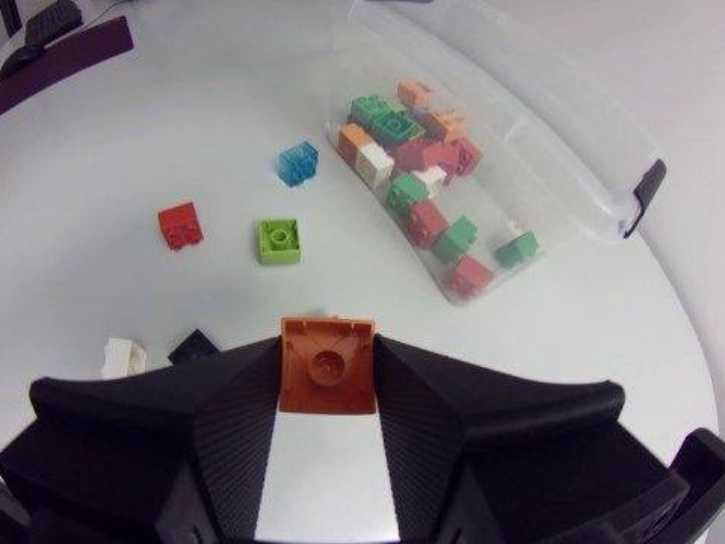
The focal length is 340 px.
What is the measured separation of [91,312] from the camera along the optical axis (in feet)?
0.713

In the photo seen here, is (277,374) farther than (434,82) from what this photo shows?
No

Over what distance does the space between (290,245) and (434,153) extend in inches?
5.22

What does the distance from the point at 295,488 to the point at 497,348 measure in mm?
200

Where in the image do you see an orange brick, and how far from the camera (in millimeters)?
[327,363], 105 millimeters

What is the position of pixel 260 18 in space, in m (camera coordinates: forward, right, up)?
(0.490, -0.180, 0.470)

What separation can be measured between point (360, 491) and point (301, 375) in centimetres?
16.3

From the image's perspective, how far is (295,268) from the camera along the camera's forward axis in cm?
27.7

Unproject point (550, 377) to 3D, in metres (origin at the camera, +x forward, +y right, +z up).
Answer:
(0.278, 0.178, -0.099)

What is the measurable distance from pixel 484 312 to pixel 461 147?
158mm

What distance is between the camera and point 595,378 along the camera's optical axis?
11.34 inches

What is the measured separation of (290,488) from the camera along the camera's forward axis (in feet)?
0.654

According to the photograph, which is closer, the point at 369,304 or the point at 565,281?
the point at 369,304

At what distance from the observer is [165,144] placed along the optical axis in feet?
1.019

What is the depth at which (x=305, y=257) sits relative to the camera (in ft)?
0.929

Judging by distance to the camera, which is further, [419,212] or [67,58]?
[67,58]

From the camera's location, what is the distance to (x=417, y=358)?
0.249ft

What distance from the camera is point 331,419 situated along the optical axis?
0.229m
